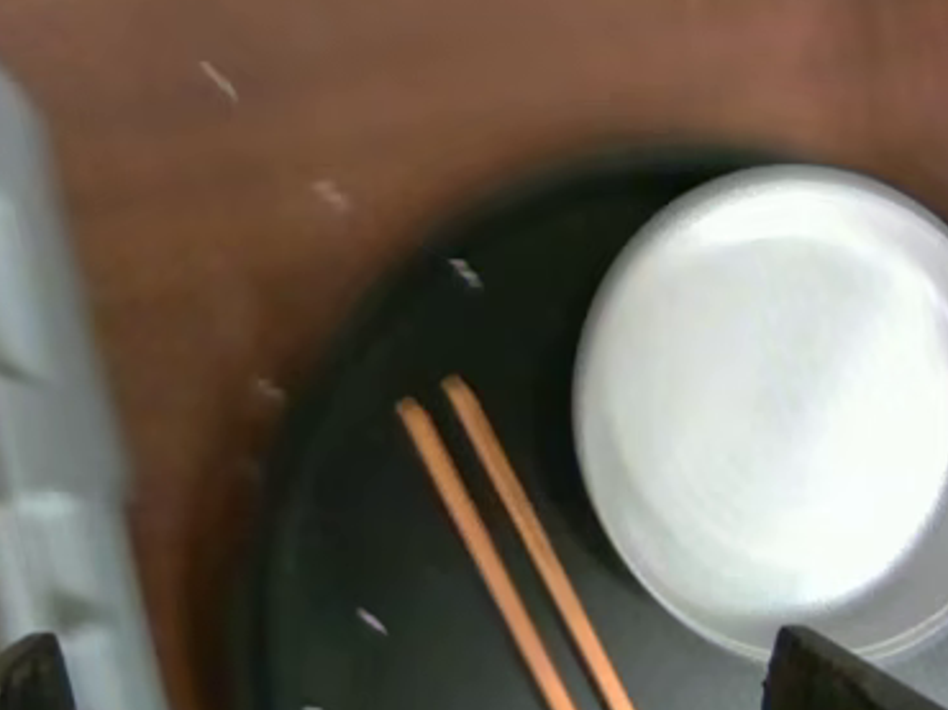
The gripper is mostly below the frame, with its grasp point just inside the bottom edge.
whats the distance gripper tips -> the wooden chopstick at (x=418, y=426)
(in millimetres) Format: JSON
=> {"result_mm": 228}
